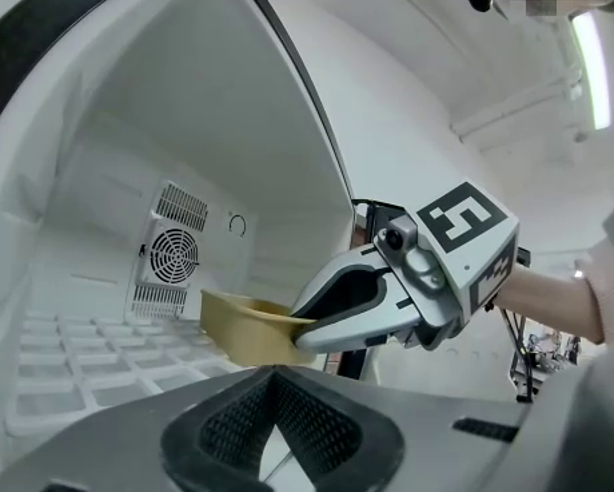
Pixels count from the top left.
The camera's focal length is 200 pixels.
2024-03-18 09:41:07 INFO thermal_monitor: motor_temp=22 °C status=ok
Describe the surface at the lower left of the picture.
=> It is a white grid-like surface with rows of square recesses.
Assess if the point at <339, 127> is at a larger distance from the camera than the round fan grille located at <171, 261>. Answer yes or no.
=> yes
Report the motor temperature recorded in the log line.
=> The log line records a motor temperature of 22 °C.
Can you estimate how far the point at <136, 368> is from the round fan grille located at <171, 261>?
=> About 190 mm.
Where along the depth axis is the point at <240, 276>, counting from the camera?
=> 393 mm, roughly.
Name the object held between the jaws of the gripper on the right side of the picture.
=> A tan box-like container
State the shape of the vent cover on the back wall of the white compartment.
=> Round, with slotted panels above and below
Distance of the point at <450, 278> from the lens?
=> 135 mm or so.
